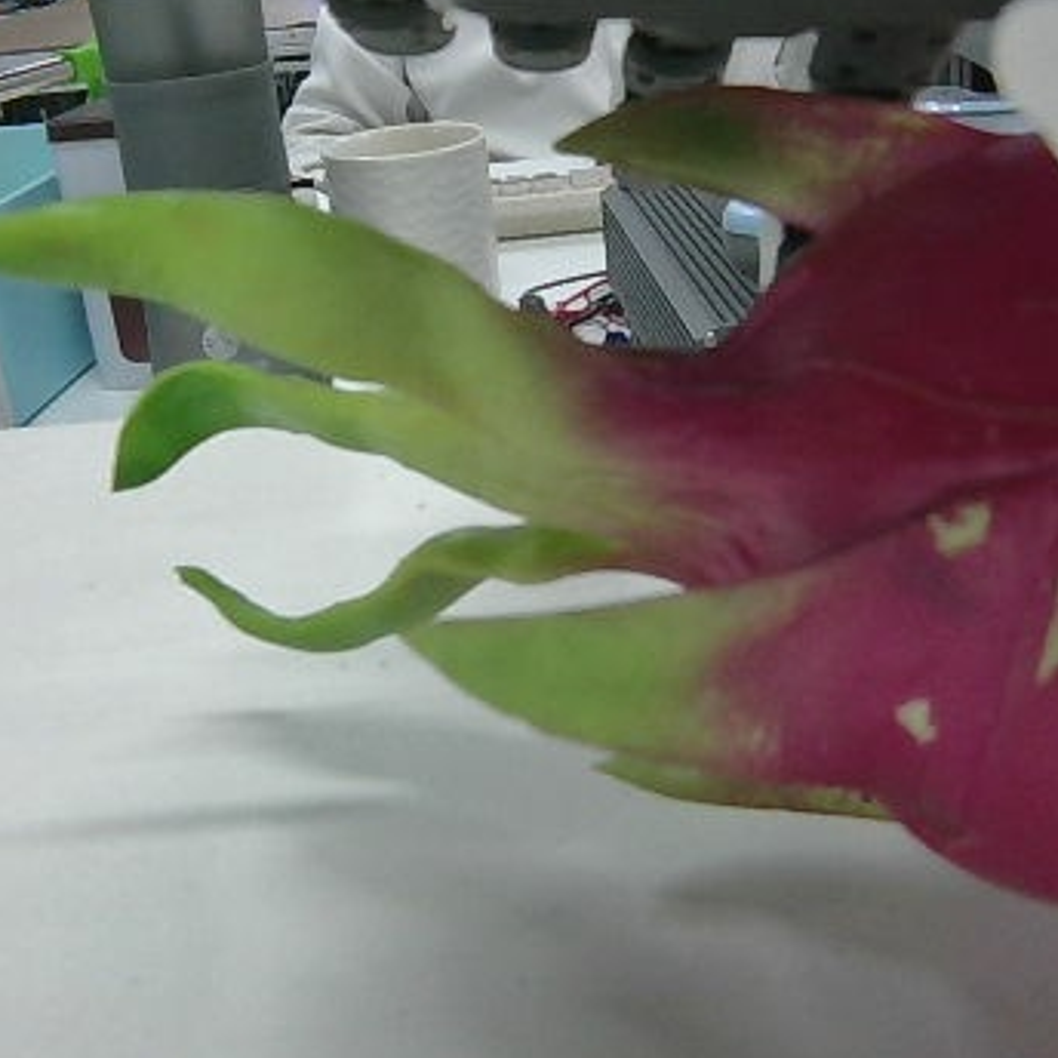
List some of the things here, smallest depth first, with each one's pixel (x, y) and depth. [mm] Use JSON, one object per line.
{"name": "white cup", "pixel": [425, 186], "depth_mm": 696}
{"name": "white keyboard", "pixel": [530, 198], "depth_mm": 876}

